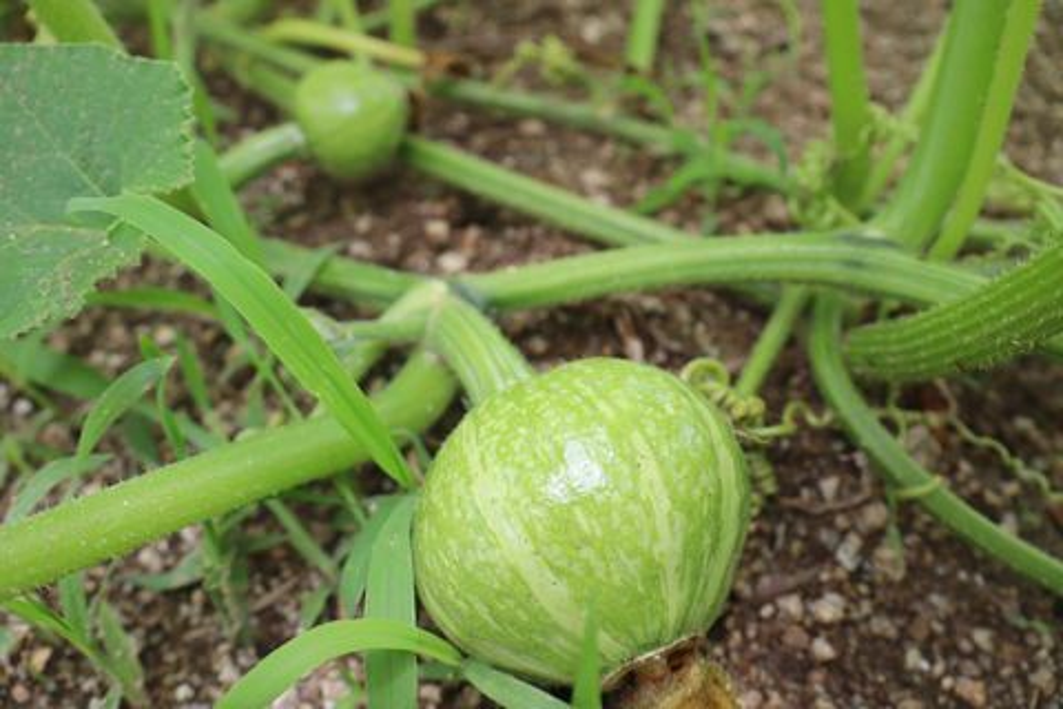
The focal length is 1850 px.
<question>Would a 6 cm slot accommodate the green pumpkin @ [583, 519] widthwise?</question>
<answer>no</answer>
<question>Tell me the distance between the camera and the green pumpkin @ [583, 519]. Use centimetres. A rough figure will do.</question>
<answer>41 cm</answer>
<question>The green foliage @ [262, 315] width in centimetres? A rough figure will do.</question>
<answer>1 cm</answer>
